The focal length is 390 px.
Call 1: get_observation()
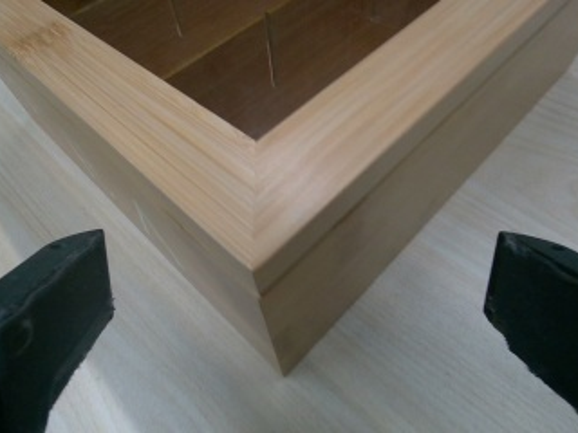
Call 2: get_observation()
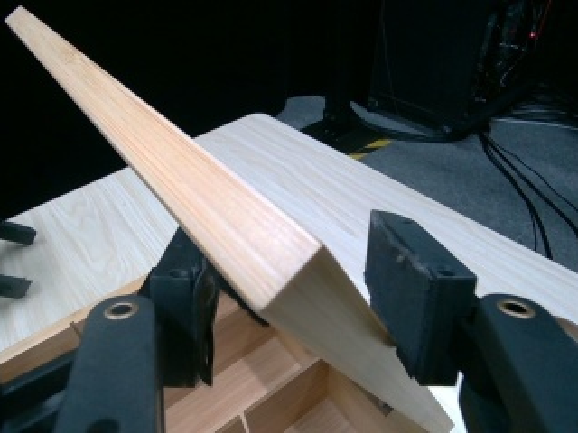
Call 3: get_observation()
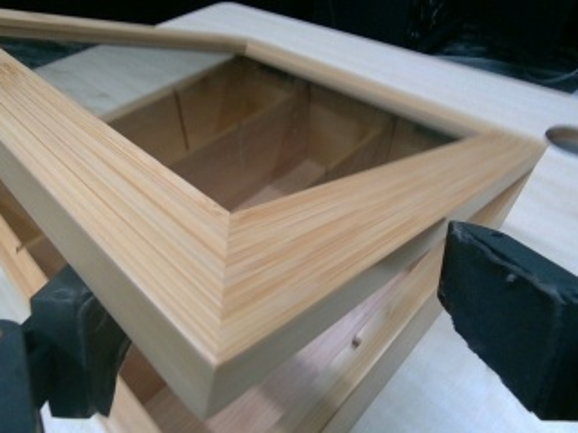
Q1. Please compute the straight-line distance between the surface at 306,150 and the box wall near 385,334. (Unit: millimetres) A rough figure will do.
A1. 197 millimetres

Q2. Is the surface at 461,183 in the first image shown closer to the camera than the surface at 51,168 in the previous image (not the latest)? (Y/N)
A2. Y

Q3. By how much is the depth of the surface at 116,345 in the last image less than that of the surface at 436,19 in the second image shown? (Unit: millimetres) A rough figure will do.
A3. 1444 millimetres

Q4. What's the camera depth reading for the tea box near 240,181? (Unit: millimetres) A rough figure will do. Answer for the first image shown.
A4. 84 millimetres

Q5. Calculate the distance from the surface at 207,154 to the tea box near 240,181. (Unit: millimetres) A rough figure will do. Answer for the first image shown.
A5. 12 millimetres

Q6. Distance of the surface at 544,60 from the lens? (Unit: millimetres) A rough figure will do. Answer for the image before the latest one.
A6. 1858 millimetres

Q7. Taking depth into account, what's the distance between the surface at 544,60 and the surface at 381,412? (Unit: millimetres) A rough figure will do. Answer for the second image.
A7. 2117 millimetres

